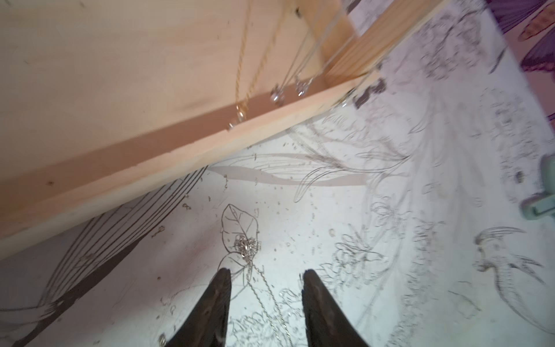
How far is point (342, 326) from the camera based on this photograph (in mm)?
61

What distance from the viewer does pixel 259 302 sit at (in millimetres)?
144

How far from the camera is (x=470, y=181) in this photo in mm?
245

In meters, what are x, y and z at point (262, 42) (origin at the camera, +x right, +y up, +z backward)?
(-0.005, 0.114, -0.185)

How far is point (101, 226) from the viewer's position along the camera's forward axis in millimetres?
123

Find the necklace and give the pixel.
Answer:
(246, 249)

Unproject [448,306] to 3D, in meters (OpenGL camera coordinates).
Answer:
(0.183, -0.130, -0.197)

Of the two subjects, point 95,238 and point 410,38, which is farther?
point 410,38

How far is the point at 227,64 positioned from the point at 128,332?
0.193 metres

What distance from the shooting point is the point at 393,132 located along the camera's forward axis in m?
0.219

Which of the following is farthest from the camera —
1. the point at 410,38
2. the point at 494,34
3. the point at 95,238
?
the point at 494,34

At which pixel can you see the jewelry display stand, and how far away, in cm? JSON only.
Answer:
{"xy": [120, 90], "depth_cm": 13.9}

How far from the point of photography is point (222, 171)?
0.153 meters

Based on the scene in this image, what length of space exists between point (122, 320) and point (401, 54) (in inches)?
14.51

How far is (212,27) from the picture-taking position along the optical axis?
17.1 cm

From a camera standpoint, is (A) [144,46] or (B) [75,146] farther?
(A) [144,46]

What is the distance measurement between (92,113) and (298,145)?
0.154 metres

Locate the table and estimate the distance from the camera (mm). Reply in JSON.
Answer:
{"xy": [345, 210], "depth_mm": 181}

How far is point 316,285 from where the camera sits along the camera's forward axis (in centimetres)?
8.0

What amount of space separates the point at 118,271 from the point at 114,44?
0.150m
